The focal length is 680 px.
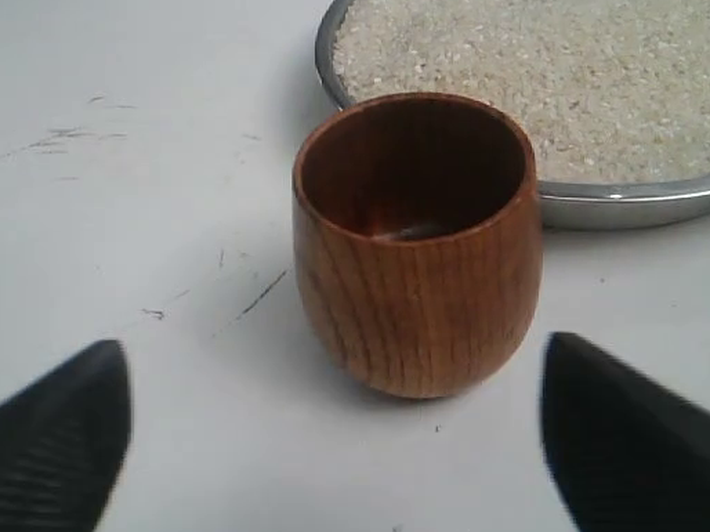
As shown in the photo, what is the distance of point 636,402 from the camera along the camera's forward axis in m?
0.092

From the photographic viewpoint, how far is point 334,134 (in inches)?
8.03

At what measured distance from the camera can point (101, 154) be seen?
0.329 m

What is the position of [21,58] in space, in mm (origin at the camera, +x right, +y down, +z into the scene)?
(-199, -124, 397)

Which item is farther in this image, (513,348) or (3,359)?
(3,359)

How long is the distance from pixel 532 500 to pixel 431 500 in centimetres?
2.8

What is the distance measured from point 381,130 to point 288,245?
0.081 meters

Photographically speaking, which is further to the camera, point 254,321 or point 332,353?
point 254,321

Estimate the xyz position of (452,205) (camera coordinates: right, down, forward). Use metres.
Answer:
(0.033, -0.020, 0.229)

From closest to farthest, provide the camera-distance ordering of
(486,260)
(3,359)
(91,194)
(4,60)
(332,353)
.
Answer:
(486,260) < (332,353) < (3,359) < (91,194) < (4,60)

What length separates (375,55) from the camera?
29.7 cm

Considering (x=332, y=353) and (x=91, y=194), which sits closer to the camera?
(x=332, y=353)

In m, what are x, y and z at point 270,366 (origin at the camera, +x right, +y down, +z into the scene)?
(-0.030, 0.035, 0.239)

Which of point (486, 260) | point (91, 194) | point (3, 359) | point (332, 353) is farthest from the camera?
point (91, 194)

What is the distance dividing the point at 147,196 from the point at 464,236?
18.6 centimetres

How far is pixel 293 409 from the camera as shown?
22.7 centimetres

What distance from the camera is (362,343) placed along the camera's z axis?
191 millimetres

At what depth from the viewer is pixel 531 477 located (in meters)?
0.206

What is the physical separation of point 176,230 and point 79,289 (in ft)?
0.150

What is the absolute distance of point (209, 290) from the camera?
264 millimetres

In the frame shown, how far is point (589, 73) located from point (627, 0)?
6.8cm

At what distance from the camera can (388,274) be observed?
0.561ft

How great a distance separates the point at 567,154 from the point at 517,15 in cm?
8.9
